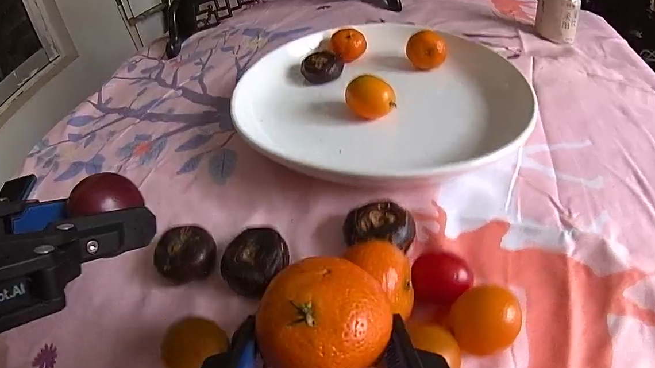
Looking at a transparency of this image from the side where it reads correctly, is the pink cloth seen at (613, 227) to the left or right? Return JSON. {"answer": "right"}
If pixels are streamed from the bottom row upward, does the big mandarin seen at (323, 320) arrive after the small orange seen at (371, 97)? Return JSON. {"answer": "no"}
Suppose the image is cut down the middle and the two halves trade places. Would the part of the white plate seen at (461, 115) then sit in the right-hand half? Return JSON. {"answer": "no"}
